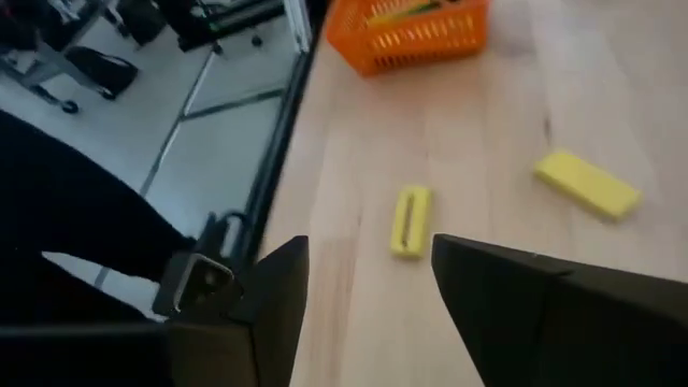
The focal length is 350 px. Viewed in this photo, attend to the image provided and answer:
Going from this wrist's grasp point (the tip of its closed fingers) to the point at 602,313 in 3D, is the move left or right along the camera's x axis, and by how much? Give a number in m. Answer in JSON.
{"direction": "right", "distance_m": 0.024}

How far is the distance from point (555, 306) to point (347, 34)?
313mm

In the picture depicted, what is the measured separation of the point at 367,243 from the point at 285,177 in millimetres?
120

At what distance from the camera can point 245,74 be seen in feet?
7.263

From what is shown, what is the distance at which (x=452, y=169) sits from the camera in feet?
0.873

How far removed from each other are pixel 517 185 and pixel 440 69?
14.6 cm

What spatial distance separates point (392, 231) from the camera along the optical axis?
9.85 inches

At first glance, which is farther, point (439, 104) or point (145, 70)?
point (145, 70)

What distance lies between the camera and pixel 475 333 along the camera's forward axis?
82mm

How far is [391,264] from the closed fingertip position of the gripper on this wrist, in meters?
0.142

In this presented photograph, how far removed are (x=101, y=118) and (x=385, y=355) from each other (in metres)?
3.398

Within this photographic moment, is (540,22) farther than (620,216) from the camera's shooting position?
Yes

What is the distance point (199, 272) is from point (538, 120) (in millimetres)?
272

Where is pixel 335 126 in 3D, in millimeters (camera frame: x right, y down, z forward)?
(-7, -66, 348)

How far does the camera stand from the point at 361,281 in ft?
0.817

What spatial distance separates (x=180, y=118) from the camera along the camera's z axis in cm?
227.5

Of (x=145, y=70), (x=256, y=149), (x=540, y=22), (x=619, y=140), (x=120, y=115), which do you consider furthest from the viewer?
(x=145, y=70)

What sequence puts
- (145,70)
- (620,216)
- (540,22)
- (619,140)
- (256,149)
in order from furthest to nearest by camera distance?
1. (145,70)
2. (256,149)
3. (540,22)
4. (619,140)
5. (620,216)

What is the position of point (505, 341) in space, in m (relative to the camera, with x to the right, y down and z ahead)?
(0.032, 0.029, 0.069)

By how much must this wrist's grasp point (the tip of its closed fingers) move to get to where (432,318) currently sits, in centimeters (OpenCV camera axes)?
(4.5, 5.9, 10.6)

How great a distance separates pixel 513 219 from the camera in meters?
0.226

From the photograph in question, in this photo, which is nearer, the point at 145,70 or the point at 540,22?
the point at 540,22

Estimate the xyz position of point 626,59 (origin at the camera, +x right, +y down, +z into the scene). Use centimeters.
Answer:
(20.6, -9.7, 25.2)

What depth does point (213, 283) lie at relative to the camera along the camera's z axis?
26.3 cm

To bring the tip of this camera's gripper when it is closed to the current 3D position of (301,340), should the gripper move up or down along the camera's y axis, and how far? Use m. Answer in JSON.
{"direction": "down", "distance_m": 0.085}

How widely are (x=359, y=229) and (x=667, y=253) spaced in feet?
0.596

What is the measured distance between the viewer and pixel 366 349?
22.3cm
